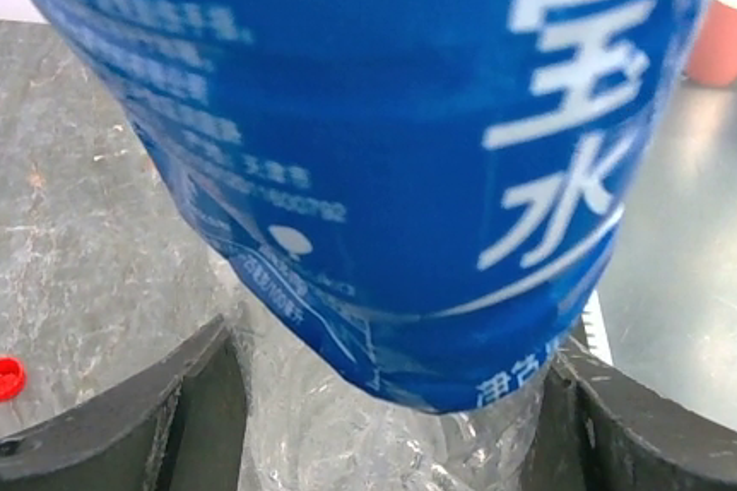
Q1. how far left-right is the red cap at (0, 380) relative to the hand
(Unit: m) Return JSON. Use signs: + is right.
A1. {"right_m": -0.267}

Q2. How much approach distance remains between the fingertips and the red cap at (0, 380)? (Unit: m) Return JSON.
A2. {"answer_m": 0.135}

